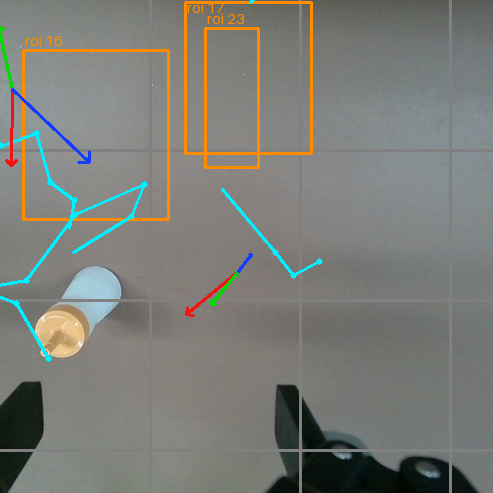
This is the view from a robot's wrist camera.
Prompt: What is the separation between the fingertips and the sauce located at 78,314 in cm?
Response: 27.6 cm.

